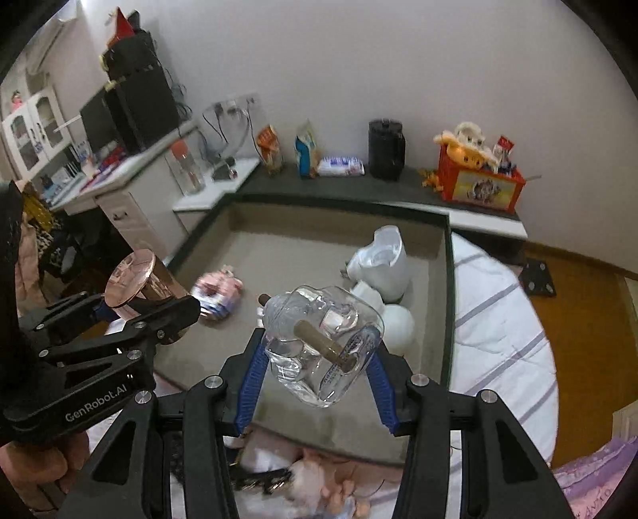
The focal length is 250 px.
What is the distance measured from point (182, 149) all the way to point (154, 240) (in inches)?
16.37

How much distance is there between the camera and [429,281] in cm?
24.4

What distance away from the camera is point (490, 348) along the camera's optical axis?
186 millimetres

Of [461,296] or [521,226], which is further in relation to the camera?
[521,226]

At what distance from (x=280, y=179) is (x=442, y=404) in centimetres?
106.1

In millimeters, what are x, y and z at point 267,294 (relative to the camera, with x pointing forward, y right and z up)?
(261, -50, -22)

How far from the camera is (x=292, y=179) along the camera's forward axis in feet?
3.263

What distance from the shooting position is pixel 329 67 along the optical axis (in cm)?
70.0

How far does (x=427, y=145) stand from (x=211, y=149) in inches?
41.52

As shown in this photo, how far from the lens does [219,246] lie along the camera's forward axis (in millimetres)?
313

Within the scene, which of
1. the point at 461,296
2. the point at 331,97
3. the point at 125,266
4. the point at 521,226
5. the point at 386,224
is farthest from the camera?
the point at 331,97

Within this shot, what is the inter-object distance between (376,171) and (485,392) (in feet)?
3.200

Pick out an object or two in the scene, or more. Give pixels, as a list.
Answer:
- clear bottle (323, 343)

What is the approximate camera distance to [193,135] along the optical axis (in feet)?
3.240

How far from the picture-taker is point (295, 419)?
179 mm

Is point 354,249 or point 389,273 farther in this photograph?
point 354,249

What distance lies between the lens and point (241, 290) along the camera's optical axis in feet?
0.868

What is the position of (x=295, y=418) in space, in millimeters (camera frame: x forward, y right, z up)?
(179, -16, -121)
